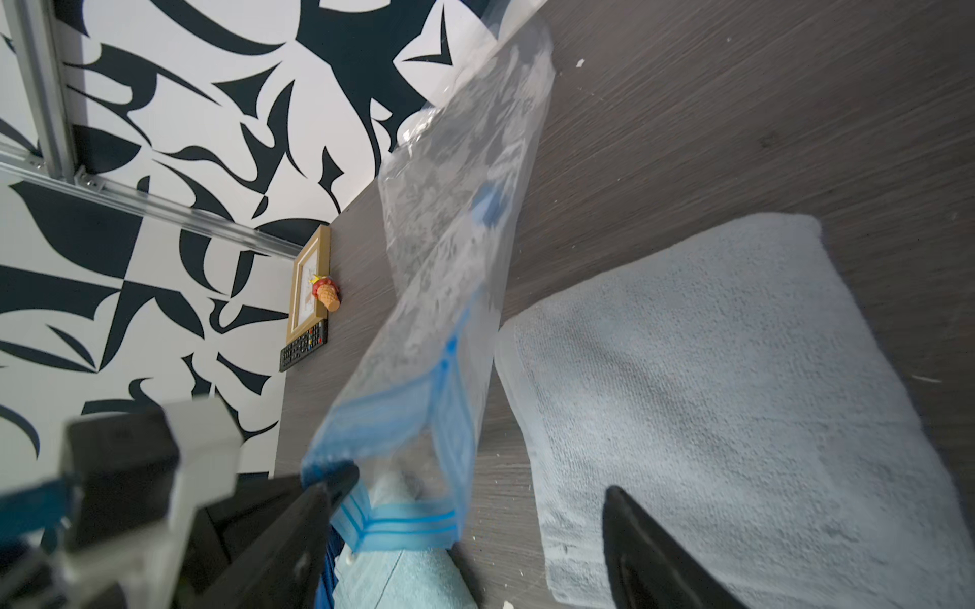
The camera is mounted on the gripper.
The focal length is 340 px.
Q1. What's the approach-axis offset to the towel at (699, 381) from the fingertips? Use centimeters. Return JSON.
A1. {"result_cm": 7.9}

Q2. how much do we shift the wrist sideways to center the fingers on the towel at (699, 381)
Use centimeters. Return JSON. Count right as positive.
A2. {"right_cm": 11.6}

